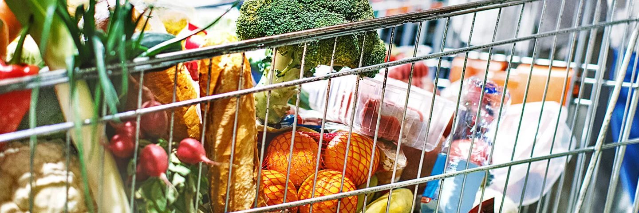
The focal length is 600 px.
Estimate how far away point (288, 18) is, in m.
0.72
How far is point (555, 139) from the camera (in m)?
0.95
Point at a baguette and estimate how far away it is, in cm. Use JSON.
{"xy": [182, 93], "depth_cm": 68.3}
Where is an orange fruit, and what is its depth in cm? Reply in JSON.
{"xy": [297, 158], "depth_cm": 76.3}
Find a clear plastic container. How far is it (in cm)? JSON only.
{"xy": [387, 108], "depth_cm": 81.5}
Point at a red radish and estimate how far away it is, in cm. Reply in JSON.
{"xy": [193, 152], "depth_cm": 64.3}
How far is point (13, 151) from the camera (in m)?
0.59
